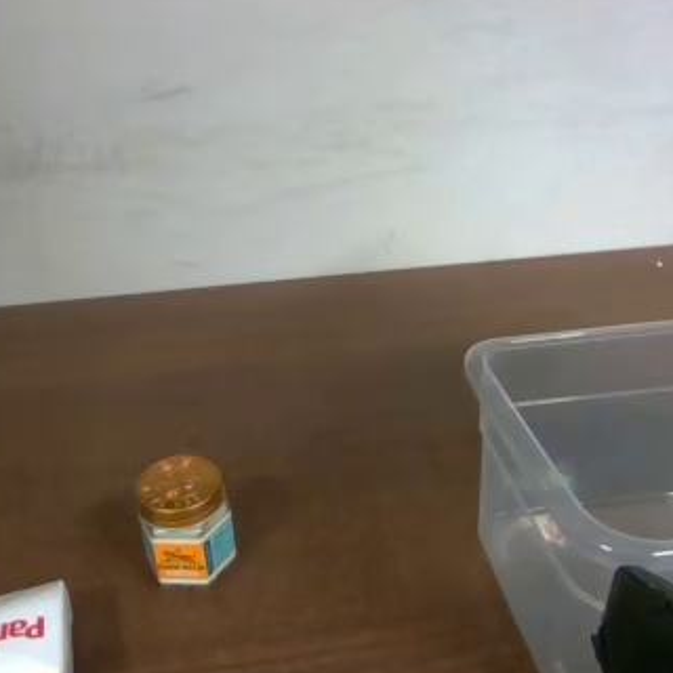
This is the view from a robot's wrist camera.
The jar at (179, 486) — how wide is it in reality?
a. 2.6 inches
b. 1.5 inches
b
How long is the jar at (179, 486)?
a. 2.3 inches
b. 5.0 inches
a
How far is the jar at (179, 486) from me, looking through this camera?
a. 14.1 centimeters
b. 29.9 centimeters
b
